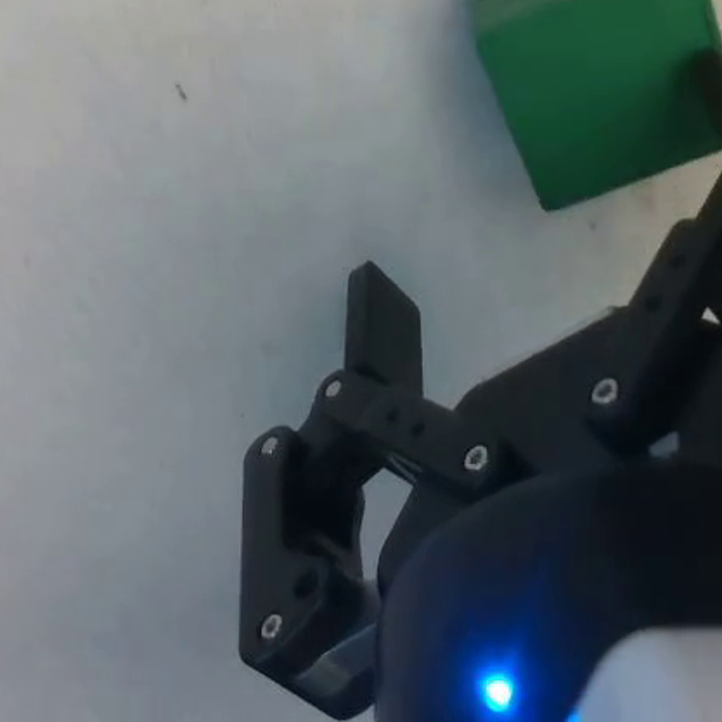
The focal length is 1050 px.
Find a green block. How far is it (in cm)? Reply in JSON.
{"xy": [591, 4], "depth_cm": 21.9}
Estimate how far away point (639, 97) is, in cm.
23.1
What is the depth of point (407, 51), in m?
0.28
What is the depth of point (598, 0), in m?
0.22
